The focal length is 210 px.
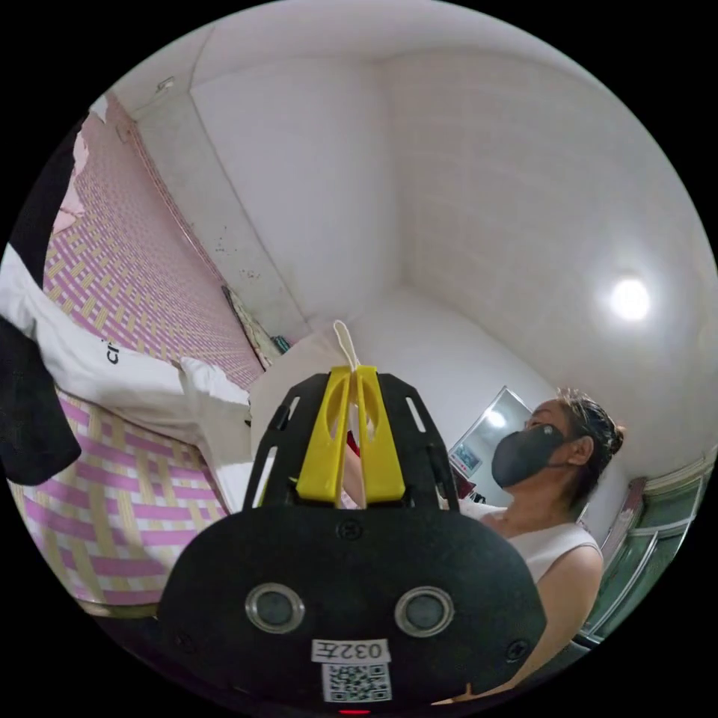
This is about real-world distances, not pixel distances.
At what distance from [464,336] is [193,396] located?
10.778 ft

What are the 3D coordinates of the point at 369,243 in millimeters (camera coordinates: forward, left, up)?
(2553, -98, 1657)

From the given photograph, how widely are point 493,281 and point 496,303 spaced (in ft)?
1.071

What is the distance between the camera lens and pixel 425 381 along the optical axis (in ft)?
9.279

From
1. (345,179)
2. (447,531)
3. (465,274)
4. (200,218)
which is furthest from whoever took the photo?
(465,274)

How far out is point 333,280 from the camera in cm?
265.6

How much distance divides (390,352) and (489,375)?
148.8cm

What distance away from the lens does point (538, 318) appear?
77.21 inches

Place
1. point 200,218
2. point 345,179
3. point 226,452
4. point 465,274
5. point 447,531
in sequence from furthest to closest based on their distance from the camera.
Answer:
point 465,274 → point 345,179 → point 200,218 → point 226,452 → point 447,531

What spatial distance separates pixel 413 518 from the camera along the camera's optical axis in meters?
0.049

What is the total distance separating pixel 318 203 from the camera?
179.9cm

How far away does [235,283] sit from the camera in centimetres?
191.4

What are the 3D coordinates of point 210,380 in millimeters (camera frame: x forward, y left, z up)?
(505, 428, -36)

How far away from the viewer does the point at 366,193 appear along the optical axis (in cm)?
197.6

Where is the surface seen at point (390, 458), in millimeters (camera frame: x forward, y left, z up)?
(73, -10, -33)

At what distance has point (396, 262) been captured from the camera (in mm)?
3090

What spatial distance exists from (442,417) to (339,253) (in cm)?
247.9

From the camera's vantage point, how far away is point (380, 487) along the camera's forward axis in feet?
0.209

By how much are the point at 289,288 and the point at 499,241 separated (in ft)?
8.062

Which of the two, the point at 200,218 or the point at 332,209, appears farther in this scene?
the point at 332,209

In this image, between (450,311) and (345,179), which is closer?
(345,179)

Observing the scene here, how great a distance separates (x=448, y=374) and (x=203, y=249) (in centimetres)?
324.1

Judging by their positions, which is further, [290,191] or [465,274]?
[465,274]
